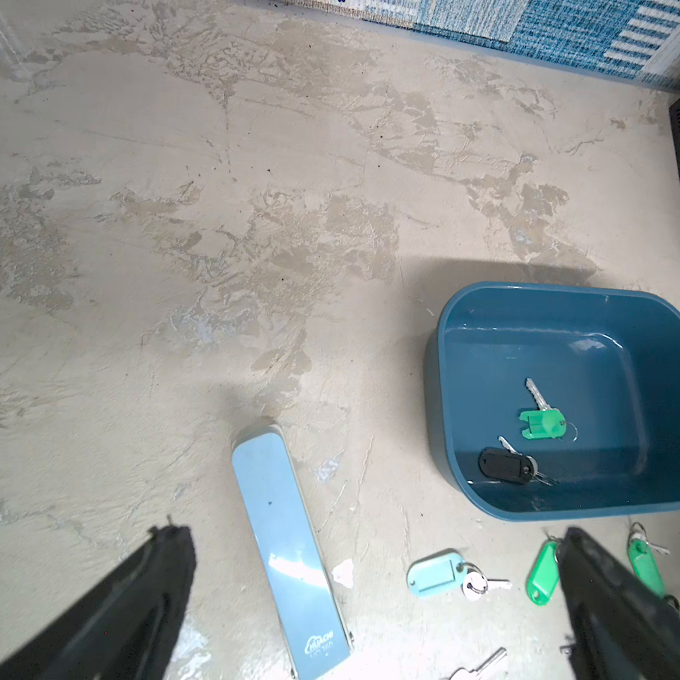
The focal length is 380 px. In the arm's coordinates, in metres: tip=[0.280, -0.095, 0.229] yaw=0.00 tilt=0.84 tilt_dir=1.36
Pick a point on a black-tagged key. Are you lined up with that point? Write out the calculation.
Black-tagged key: pixel (504, 466)
Spot straight below the gripper: (313, 500)
Offset right in the image ≈ 0.160 m
Offset up in the image ≈ 0.023 m
Image right, in the arm's axes = (cos(yaw), sin(yaw)) = (cos(0.00), sin(0.00)) = (1.000, 0.000)
Image up, in the arm's axes = (-sin(yaw), cos(yaw)) = (0.000, 1.000)
Move = offset right · image right + offset up · image up = 0.160 · (1.000, 0.000) + 0.023 · (0.000, 1.000) = (0.160, 0.023) m
Target = tip + move = (0.280, -0.095) + (0.160, 0.023) = (0.440, -0.072) m
Distance to move = √(0.160² + 0.023²) = 0.162 m
Lined up (within 0.02 m)? 0.162 ≥ 0.02, so no
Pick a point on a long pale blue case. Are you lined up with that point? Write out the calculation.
Long pale blue case: pixel (319, 645)
Spot straight below the gripper: (313, 500)
Offset right in the image ≈ 0.004 m
Offset up in the image ≈ -0.072 m
Image right, in the arm's axes = (cos(yaw), sin(yaw)) = (cos(0.00), sin(0.00)) = (1.000, 0.000)
Image up, in the arm's axes = (-sin(yaw), cos(yaw)) = (0.000, 1.000)
Move = offset right · image right + offset up · image up = 0.004 · (1.000, 0.000) + (-0.072) · (0.000, 1.000) = (0.004, -0.072) m
Target = tip + move = (0.280, -0.095) + (0.004, -0.072) = (0.284, -0.167) m
Distance to move = √(0.004² + (-0.072)²) = 0.072 m
Lined up (within 0.02 m)? 0.072 ≥ 0.02, so no
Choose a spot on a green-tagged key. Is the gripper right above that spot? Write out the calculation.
Green-tagged key: pixel (545, 421)
Spot straight below the gripper: (313, 500)
Offset right in the image ≈ 0.205 m
Offset up in the image ≈ 0.059 m
Image right, in the arm's axes = (cos(yaw), sin(yaw)) = (cos(0.00), sin(0.00)) = (1.000, 0.000)
Image up, in the arm's axes = (-sin(yaw), cos(yaw)) = (0.000, 1.000)
Move = offset right · image right + offset up · image up = 0.205 · (1.000, 0.000) + 0.059 · (0.000, 1.000) = (0.205, 0.059) m
Target = tip + move = (0.280, -0.095) + (0.205, 0.059) = (0.485, -0.036) m
Distance to move = √(0.205² + 0.059²) = 0.213 m
Lined up (within 0.02 m)? 0.213 ≥ 0.02, so no
